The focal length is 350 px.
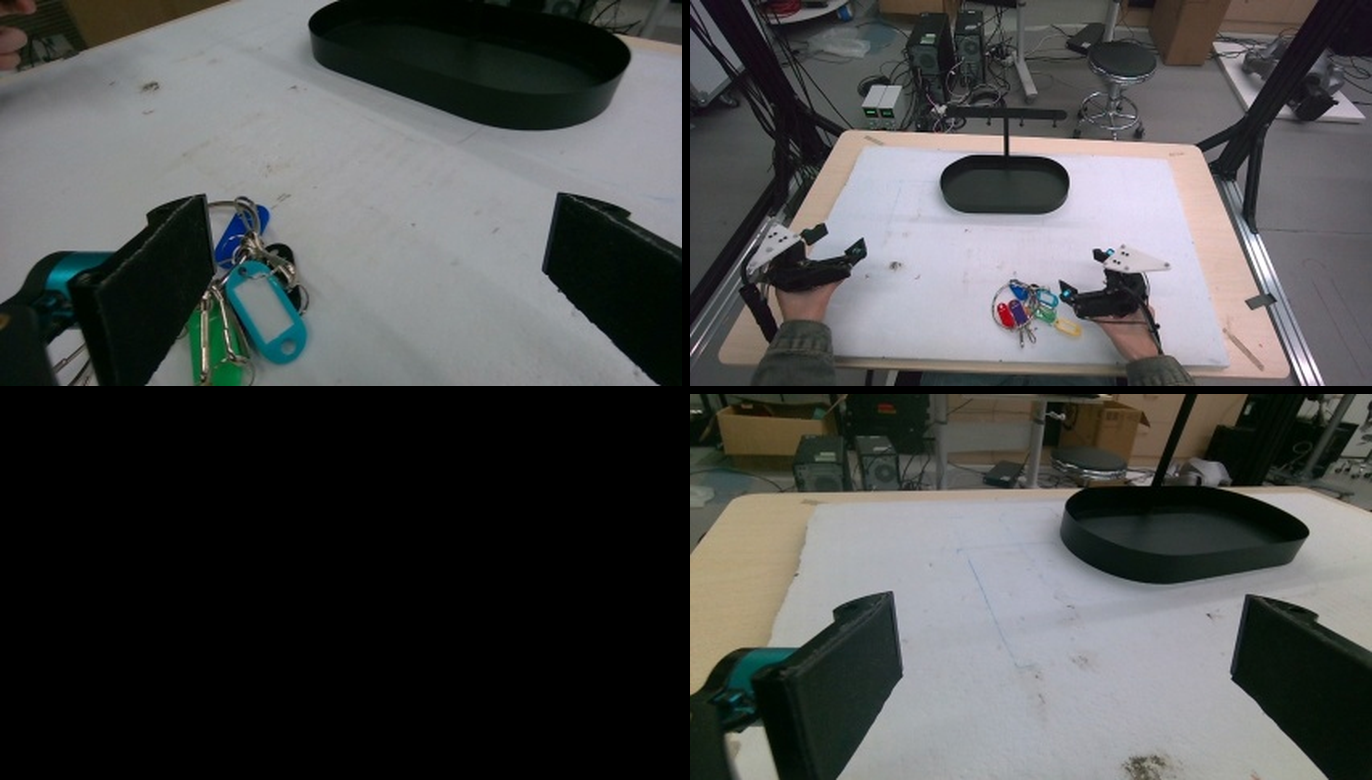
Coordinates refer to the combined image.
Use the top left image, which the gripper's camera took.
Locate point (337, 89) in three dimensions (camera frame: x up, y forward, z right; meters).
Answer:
(0.094, 0.319, -0.003)

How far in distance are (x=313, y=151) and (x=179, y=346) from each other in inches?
5.87

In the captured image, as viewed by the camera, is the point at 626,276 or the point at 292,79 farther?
the point at 292,79

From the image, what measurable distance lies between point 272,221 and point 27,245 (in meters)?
0.153

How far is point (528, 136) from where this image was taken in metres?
0.246

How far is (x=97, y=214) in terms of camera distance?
229 millimetres

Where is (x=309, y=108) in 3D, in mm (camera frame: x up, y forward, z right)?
(72, 299, -27)

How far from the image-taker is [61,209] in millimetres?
235

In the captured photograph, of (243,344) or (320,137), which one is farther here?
(320,137)

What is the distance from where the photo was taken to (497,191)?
0.211 metres

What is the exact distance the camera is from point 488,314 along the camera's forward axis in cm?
15.8

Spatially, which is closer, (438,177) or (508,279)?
(508,279)

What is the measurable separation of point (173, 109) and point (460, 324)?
0.297 metres

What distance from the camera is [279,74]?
1.156 ft

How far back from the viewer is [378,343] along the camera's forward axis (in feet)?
0.504

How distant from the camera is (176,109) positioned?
1.048ft

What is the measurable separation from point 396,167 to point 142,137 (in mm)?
214

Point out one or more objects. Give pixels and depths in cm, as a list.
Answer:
- teal tag (266,310): 15.6 cm
